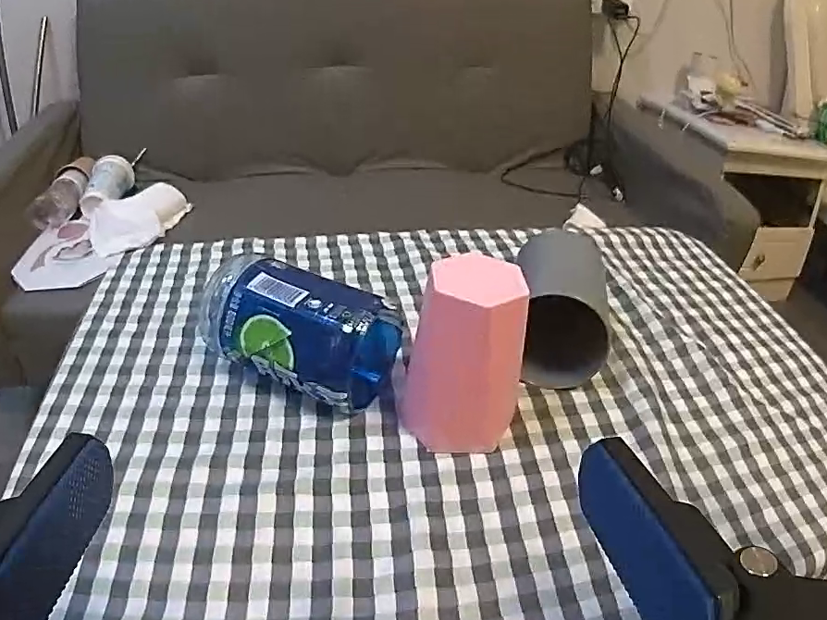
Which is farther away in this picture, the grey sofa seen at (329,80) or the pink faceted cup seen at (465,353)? the grey sofa
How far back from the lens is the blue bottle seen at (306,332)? 30.7 centimeters
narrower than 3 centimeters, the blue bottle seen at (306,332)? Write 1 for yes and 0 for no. 0
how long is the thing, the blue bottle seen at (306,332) 11.9 centimeters
